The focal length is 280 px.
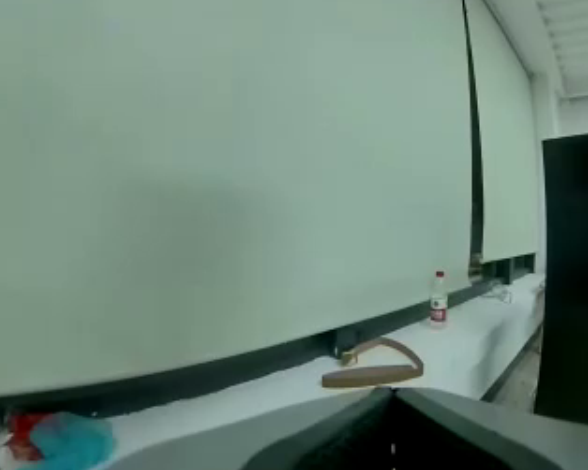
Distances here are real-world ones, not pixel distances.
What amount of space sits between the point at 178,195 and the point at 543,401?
1.122 meters

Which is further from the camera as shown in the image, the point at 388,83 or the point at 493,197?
the point at 493,197

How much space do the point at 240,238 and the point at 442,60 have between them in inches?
47.10

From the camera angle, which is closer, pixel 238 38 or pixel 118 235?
pixel 118 235

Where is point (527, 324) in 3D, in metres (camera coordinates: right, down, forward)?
(1.266, 0.506, 1.163)

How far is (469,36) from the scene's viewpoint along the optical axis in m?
1.237

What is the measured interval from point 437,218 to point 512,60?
2058 mm

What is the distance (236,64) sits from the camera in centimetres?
58.3

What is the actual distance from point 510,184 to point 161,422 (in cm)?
211.2

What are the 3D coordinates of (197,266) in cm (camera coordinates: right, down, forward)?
(-18.6, 5.9, 55.6)

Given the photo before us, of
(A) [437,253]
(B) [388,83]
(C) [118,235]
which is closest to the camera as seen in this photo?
(C) [118,235]

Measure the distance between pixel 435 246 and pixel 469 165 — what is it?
0.518 m

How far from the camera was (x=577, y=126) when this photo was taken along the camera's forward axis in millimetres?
2098

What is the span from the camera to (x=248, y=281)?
0.612 metres

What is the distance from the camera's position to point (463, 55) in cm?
118.8

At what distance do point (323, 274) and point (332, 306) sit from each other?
9.4 cm

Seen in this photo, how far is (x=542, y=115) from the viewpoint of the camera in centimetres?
194.4

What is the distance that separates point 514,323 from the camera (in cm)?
100.6

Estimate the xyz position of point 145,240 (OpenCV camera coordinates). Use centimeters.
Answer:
(-26.4, 0.7, 50.4)

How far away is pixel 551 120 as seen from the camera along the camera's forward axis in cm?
187.9

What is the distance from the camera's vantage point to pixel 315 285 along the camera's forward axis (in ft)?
2.321

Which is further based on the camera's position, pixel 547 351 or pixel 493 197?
pixel 493 197

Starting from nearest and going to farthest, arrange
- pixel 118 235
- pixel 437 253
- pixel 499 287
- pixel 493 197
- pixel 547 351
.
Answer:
pixel 118 235 → pixel 547 351 → pixel 437 253 → pixel 493 197 → pixel 499 287
